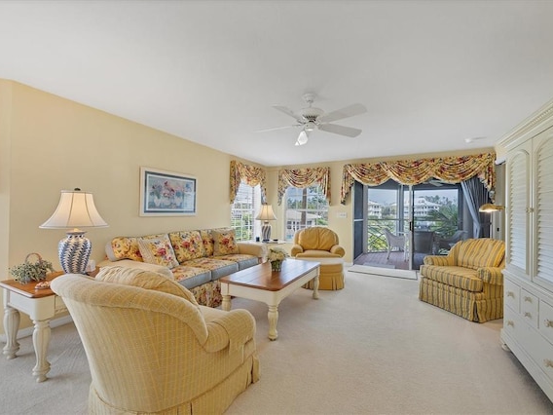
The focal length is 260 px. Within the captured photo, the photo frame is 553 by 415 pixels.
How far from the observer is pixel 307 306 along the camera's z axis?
357 centimetres

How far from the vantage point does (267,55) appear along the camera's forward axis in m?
2.02

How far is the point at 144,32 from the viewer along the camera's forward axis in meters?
1.79

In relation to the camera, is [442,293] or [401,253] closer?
[442,293]

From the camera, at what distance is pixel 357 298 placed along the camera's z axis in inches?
155

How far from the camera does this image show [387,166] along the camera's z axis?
552 centimetres

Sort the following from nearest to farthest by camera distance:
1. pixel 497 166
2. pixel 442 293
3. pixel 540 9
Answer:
pixel 540 9
pixel 442 293
pixel 497 166

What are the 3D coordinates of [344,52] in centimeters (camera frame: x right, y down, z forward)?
(51, -116, 198)

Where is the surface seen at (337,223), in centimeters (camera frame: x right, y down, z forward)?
(143, 38, 621)

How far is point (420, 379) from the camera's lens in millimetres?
2044

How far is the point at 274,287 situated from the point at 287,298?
51.6 inches

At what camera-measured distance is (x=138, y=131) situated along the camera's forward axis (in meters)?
3.73

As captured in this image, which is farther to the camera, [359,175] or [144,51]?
[359,175]

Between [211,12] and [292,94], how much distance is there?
1.21 m

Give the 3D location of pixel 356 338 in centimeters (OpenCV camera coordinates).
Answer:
(82, 133, 269)

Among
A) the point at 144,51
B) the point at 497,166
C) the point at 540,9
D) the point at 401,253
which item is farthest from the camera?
the point at 401,253

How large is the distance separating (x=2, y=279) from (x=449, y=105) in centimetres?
491

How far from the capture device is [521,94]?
2668mm

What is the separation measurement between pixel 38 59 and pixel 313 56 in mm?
2223

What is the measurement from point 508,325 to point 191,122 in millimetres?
4146

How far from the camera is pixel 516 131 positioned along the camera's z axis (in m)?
2.26

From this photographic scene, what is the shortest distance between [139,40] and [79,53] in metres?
0.57
